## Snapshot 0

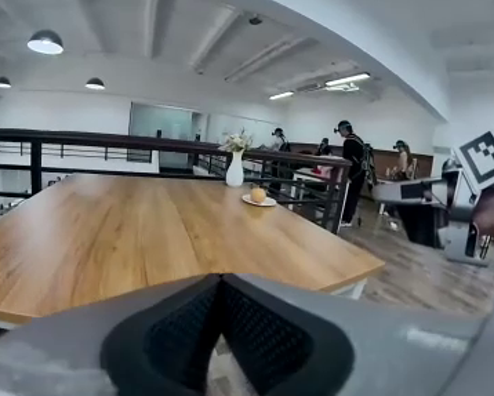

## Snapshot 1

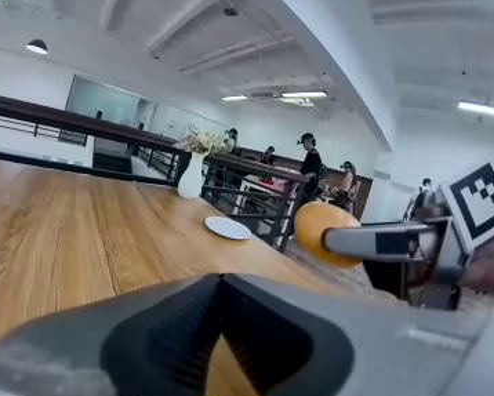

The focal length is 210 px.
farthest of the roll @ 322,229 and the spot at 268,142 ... the spot at 268,142
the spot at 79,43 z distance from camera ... 3.30m
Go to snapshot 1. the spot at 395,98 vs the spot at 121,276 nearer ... the spot at 121,276
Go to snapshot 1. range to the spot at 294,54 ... 3.50m
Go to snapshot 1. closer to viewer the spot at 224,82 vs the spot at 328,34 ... the spot at 328,34
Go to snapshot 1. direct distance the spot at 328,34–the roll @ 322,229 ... 2.07m
